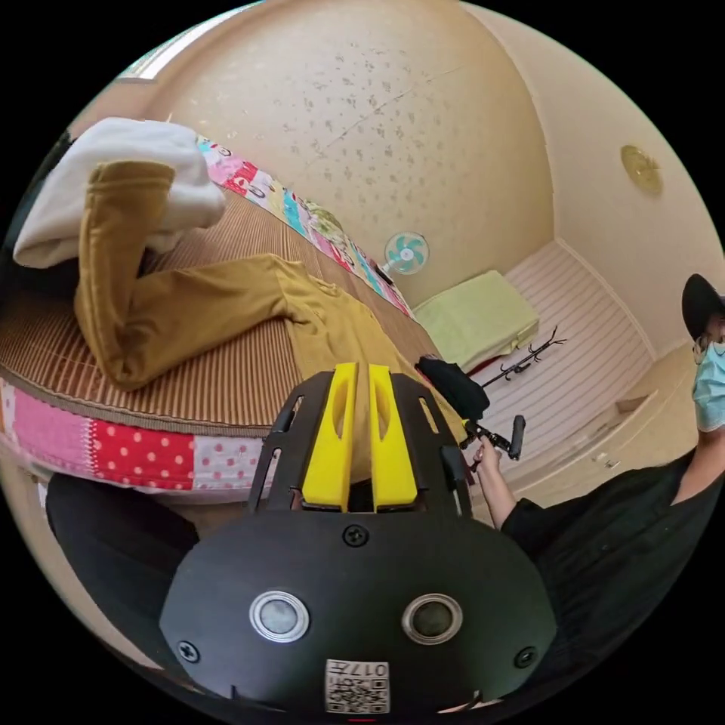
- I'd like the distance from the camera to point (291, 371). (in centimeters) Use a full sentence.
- Point (291, 371) sits 36.2 centimeters from the camera.
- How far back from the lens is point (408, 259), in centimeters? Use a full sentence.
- Looking through the camera, point (408, 259) is about 172.6 centimeters away.
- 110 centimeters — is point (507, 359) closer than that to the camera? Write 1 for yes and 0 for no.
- 0
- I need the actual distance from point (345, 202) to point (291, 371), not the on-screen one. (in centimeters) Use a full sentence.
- Taking depth into account, point (345, 202) and point (291, 371) are 173.2 centimeters apart.
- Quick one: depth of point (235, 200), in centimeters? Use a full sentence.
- Point (235, 200) appears at a camera distance of 54.0 centimeters.
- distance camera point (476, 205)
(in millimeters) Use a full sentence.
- The distance from the camera to point (476, 205) is 1660 millimeters.
